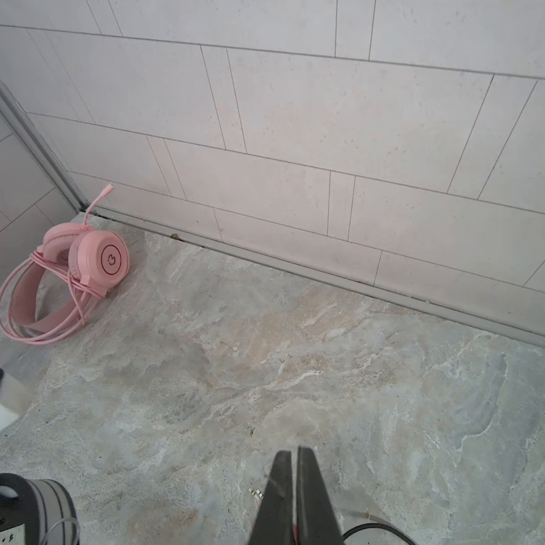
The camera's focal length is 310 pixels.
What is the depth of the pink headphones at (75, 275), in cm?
55.5
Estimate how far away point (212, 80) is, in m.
0.409
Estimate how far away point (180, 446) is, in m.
0.436
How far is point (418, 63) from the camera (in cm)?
31.1
